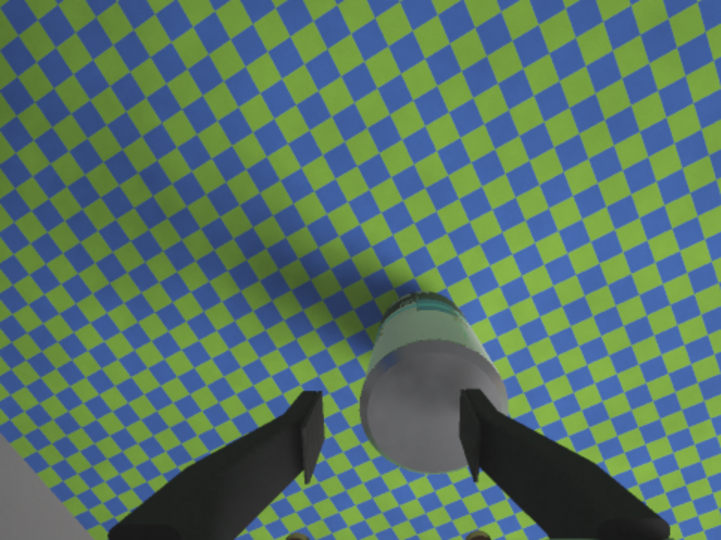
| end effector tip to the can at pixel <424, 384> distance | 1.9 cm |
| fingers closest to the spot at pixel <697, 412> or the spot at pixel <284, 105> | the spot at pixel <284, 105> |
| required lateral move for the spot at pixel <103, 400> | left |
